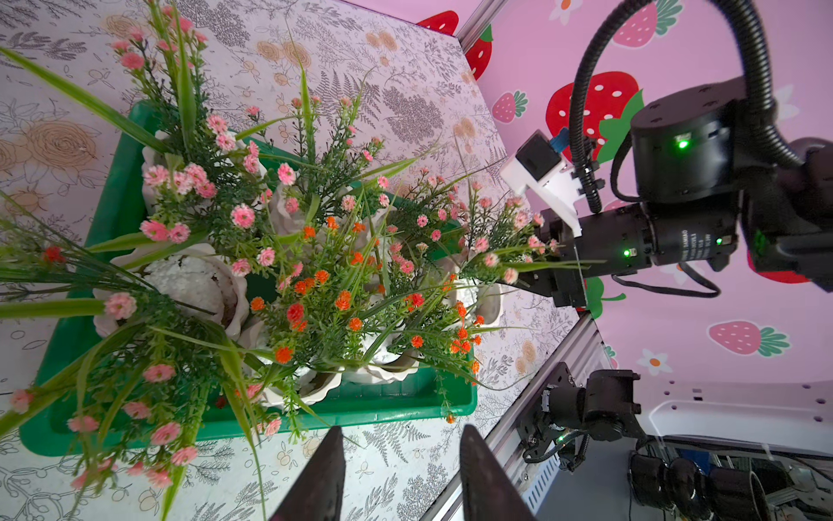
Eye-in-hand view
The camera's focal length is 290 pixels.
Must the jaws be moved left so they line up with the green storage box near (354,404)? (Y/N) Y
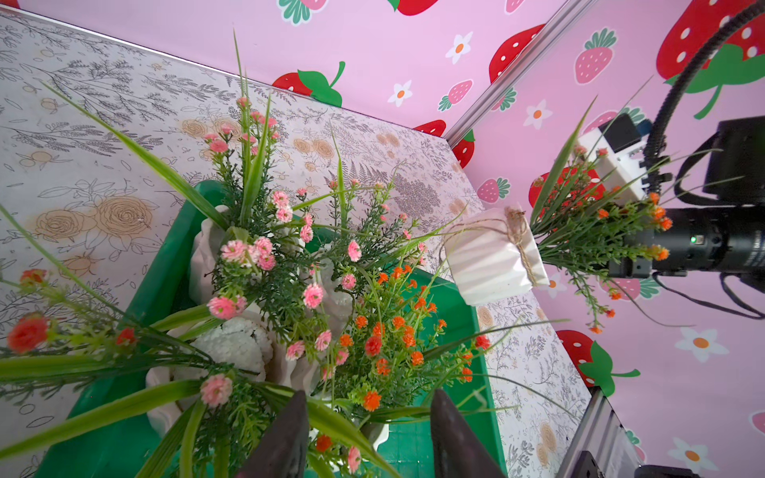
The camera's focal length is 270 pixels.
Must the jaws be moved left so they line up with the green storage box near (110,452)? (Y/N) Y
